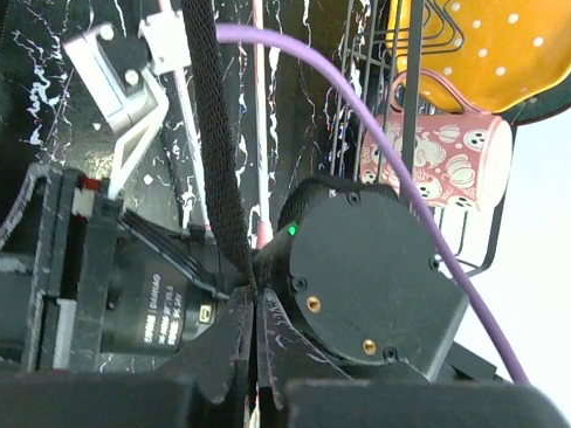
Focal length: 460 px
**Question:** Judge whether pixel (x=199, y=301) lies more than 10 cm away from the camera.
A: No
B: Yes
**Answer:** B: Yes

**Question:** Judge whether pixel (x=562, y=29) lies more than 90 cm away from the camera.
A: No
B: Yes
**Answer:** A: No

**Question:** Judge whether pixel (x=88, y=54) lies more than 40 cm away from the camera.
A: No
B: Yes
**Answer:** A: No

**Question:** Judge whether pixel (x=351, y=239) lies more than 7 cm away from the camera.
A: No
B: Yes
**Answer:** B: Yes

